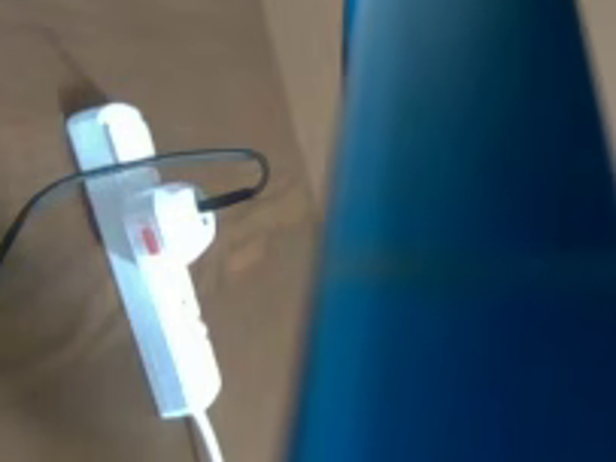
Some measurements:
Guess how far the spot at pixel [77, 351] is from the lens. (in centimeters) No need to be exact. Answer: The depth is 60 cm.
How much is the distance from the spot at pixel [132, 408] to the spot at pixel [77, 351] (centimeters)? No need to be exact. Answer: Roughly 6 cm in a straight line.
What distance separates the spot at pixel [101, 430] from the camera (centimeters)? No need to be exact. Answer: Depth: 60 cm.
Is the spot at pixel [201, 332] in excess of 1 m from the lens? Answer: no
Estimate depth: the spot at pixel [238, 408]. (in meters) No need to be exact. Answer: The depth is 0.78 m.
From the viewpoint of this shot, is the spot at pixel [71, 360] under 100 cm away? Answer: yes
